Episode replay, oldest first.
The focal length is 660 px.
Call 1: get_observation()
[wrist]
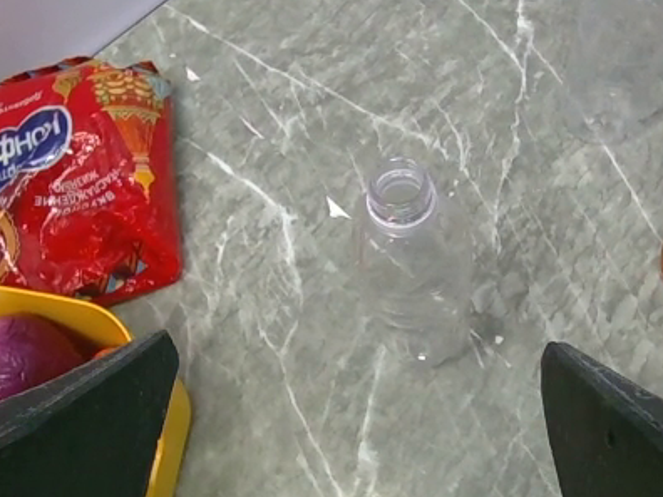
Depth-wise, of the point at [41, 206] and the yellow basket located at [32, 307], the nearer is the yellow basket located at [32, 307].
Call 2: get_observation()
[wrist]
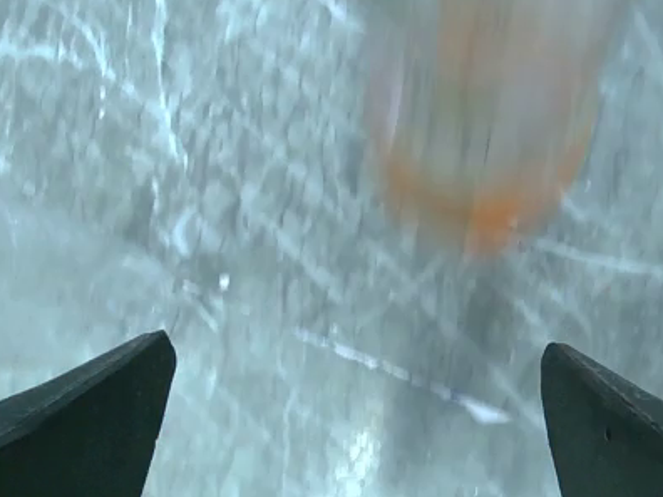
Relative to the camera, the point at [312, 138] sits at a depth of 0.334m.
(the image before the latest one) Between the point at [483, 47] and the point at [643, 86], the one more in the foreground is the point at [643, 86].
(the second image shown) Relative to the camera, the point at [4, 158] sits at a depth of 0.377m.
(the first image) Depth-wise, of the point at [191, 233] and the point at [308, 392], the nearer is the point at [308, 392].
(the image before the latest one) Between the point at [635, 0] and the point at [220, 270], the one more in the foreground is the point at [635, 0].
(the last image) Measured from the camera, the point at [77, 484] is 0.105m away.
